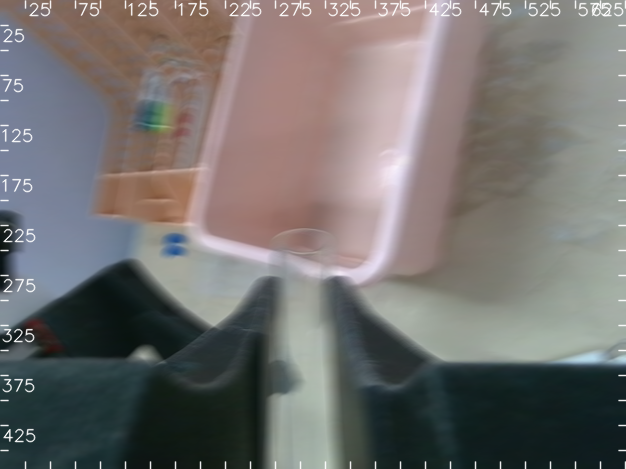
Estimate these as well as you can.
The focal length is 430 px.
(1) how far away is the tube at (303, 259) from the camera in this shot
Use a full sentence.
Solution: The distance between the lens and the tube at (303, 259) is 13.4cm.
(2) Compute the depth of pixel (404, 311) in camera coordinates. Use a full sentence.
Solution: As far as I can tell, pixel (404, 311) is 41.5cm from the camera.
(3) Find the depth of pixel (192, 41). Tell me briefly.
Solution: Pixel (192, 41) has a depth from the camera of 49.0cm.
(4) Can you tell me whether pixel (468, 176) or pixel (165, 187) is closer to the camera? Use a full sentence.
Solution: Between pixel (165, 187) and pixel (468, 176), the nearer to the camera turns out to be pixel (468, 176).
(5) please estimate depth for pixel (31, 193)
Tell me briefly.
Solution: The camera depth at pixel (31, 193) is 64.5cm.
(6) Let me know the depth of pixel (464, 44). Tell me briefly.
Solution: Measured from the camera, pixel (464, 44) is 34.3cm away.
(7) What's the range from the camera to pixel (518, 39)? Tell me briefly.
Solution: Measured from the camera, pixel (518, 39) is 39.6cm away.
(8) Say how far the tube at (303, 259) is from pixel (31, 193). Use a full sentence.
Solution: A straight line from the tube at (303, 259) to pixel (31, 193) would be 66.8cm long.
